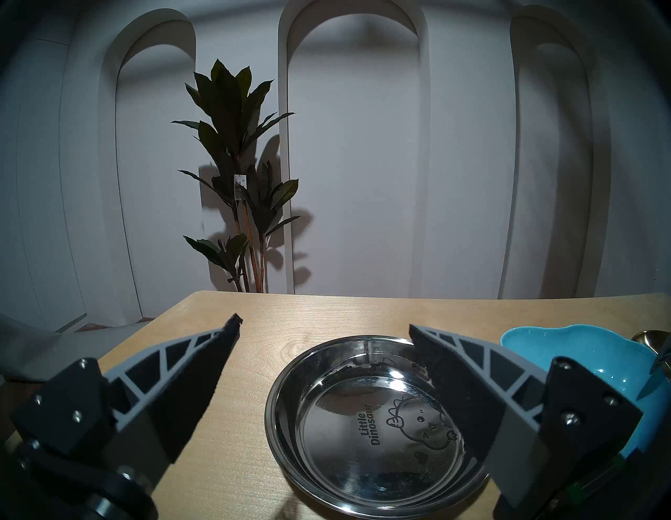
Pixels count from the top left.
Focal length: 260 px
1. Let me know how far beyond the steel dish at (362, 429) the spot at pixel (320, 144) sits along the viewing direction. Measure in m.
It's 1.29 m deeper.
2. Let me check the distance from the steel dish at (362, 429) to the spot at pixel (346, 8). Measure in m.
Just about 1.96 m.
3. Tell me which of the spot at pixel (346, 8) and the spot at pixel (278, 394) sits nearer to the lens.
It looks like the spot at pixel (278, 394) is nearer.
4. In this picture, how far from the camera is the spot at pixel (253, 55)? Measure in m.
Somewhere near 1.22 m.
5. Seen from the camera, which is farther off, the spot at pixel (410, 98) or the spot at pixel (318, 321)?
Looks like the spot at pixel (410, 98).
